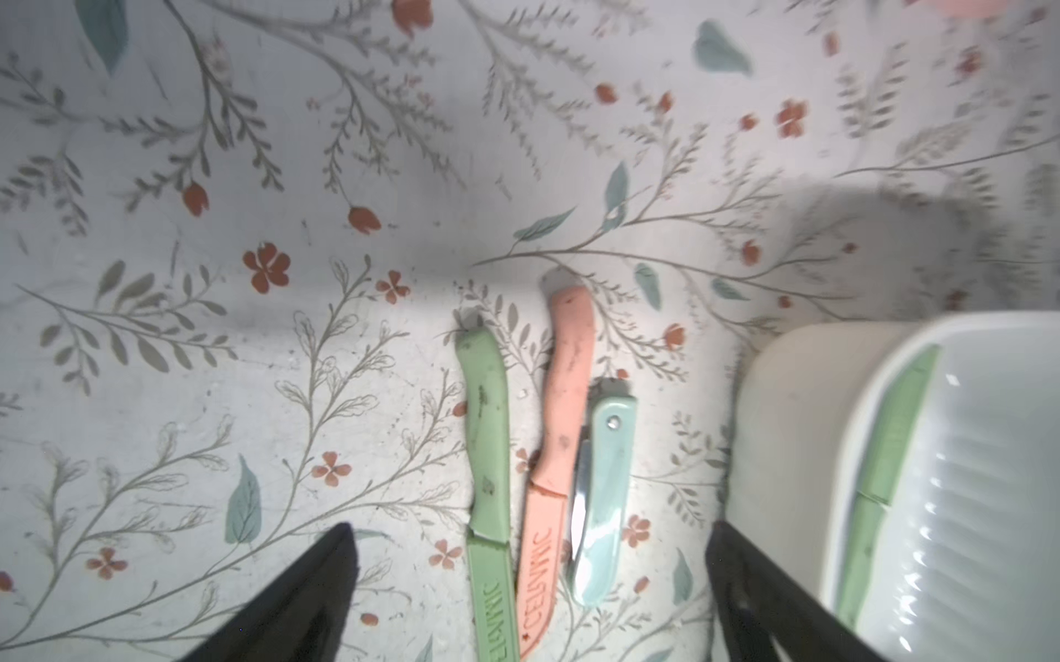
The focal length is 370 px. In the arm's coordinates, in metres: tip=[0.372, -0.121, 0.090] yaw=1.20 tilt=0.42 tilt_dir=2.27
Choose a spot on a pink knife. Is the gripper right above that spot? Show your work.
Pink knife: pixel (559, 447)
Going straight down, the gripper lands at: (498, 445)
Gap right in the picture ≈ 0.027 m
Gap up in the picture ≈ -0.004 m
Picture right, in the arm's axes = (cos(yaw), sin(yaw)) = (cos(1.20), sin(1.20)) = (0.362, 0.932)
Picture up, in the arm's axes = (-sin(yaw), cos(yaw)) = (-0.932, 0.362)
Move = gap right × picture right + gap up × picture up = 0.027 × (0.362, 0.932) + (-0.004) × (-0.932, 0.362) = (0.014, 0.024) m
Goal = tip + move = (0.372, -0.121) + (0.014, 0.024) = (0.386, -0.097) m
Distance to move = √(0.014² + 0.024²) = 0.028 m
Lined up (within 0.02 m)? 0.028 ≥ 0.02, so no
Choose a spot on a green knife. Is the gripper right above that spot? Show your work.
Green knife: pixel (487, 459)
Going straight down, the gripper lands at: (498, 445)
Gap right in the picture ≈ -0.005 m
Gap up in the picture ≈ -0.005 m
Picture right, in the arm's axes = (cos(yaw), sin(yaw)) = (cos(1.20), sin(1.20)) = (0.362, 0.932)
Picture up, in the arm's axes = (-sin(yaw), cos(yaw)) = (-0.932, 0.362)
Move = gap right × picture right + gap up × picture up = -0.005 × (0.362, 0.932) + (-0.005) × (-0.932, 0.362) = (0.003, -0.006) m
Goal = tip + move = (0.372, -0.121) + (0.003, -0.006) = (0.375, -0.127) m
Distance to move = √(0.003² + (-0.006)²) = 0.007 m
Lined up (within 0.02 m)? 0.007 < 0.02, so yes
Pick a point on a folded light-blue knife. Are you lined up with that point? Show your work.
Folded light-blue knife: pixel (603, 498)
Going straight down, the gripper lands at: (498, 445)
Gap right in the picture ≈ 0.048 m
Gap up in the picture ≈ -0.029 m
Picture right, in the arm's axes = (cos(yaw), sin(yaw)) = (cos(1.20), sin(1.20)) = (0.362, 0.932)
Picture up, in the arm's axes = (-sin(yaw), cos(yaw)) = (-0.932, 0.362)
Move = gap right × picture right + gap up × picture up = 0.048 × (0.362, 0.932) + (-0.029) × (-0.932, 0.362) = (0.044, 0.034) m
Goal = tip + move = (0.372, -0.121) + (0.044, 0.034) = (0.416, -0.087) m
Distance to move = √(0.044² + 0.034²) = 0.056 m
Lined up (within 0.02 m)? 0.056 ≥ 0.02, so no
